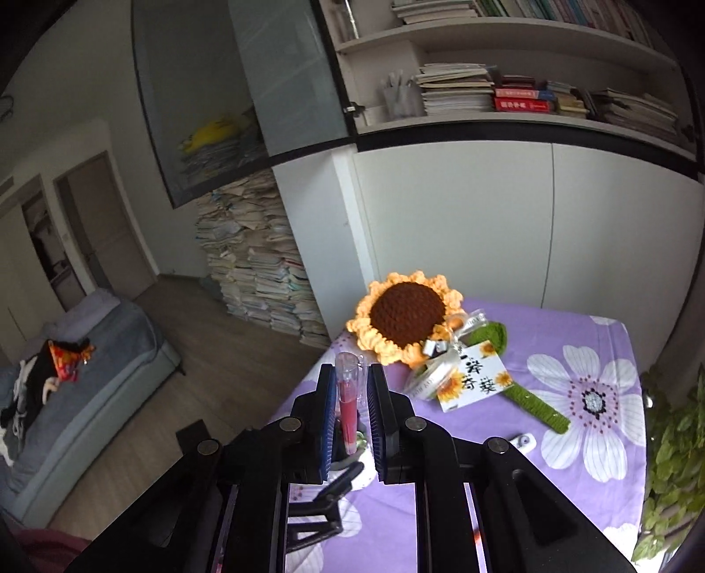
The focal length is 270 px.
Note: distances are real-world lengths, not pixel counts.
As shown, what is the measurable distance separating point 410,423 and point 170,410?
1507mm

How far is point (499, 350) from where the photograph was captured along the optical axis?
0.393 m

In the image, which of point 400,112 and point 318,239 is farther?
point 318,239

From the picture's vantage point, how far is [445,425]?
1.076 ft

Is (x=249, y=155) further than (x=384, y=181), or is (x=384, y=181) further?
(x=384, y=181)

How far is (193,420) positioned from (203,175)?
1.140 meters

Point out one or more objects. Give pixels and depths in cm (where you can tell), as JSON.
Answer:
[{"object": "correction tape", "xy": [522, 440], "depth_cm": 25.6}, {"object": "printed card", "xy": [473, 382], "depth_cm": 34.1}, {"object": "red pen", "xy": [347, 410]}]

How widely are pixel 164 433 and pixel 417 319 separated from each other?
51.85 inches

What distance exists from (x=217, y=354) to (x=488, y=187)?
5.049 ft

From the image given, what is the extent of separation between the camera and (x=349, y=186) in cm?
71.2

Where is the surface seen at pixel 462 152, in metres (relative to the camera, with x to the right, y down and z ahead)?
(0.262, -0.349, 0.530)

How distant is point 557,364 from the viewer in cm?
34.1

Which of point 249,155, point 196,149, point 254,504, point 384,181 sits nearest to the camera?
point 254,504

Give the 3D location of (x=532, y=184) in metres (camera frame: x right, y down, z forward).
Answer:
(0.422, -0.270, 0.482)

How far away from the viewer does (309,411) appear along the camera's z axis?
3.46 inches

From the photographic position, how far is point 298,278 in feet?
3.812

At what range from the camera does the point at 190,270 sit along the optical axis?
8.222 ft

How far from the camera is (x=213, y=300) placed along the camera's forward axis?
6.672ft
